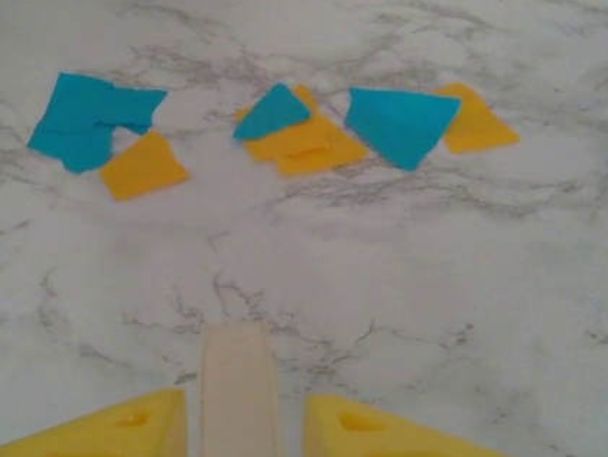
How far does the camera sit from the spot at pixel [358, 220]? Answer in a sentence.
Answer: Along the camera's viewing axis, the spot at pixel [358, 220] is 36.5 cm out.
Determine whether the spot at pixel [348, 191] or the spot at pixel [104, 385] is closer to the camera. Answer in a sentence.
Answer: Comparing the spot at pixel [348, 191] and the spot at pixel [104, 385], the smaller distance from the camera belongs to the spot at pixel [104, 385].
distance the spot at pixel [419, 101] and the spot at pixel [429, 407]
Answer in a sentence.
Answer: Measured point to point, the spot at pixel [419, 101] and the spot at pixel [429, 407] are 21.4 cm apart.
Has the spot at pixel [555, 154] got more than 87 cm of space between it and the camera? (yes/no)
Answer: no
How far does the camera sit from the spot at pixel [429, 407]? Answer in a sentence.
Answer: The spot at pixel [429, 407] sits 30.3 cm from the camera.
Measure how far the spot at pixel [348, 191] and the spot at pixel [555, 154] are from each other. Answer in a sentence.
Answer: The straight-line distance between the spot at pixel [348, 191] and the spot at pixel [555, 154] is 14.9 cm.
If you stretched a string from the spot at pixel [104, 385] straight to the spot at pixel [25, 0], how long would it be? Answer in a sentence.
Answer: Between the spot at pixel [104, 385] and the spot at pixel [25, 0], the distance is 36.5 cm.
